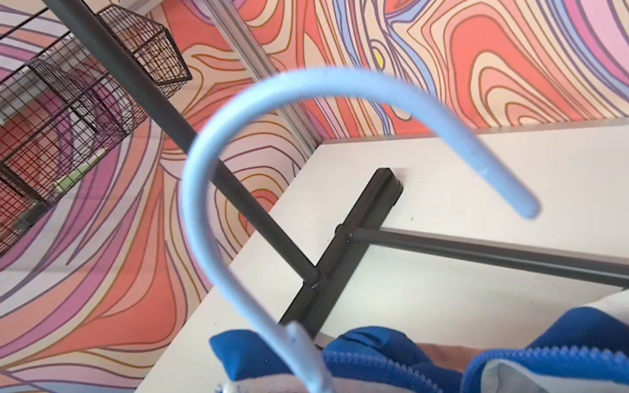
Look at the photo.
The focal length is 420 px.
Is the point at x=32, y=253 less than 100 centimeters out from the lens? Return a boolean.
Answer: true
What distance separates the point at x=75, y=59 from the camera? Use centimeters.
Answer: around 66.3 centimeters
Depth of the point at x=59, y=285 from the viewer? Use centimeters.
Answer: around 69.0 centimeters
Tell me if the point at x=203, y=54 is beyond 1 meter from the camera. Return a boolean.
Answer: false
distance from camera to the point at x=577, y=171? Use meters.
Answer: around 0.461 meters
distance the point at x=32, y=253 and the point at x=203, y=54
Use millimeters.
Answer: around 398 millimeters
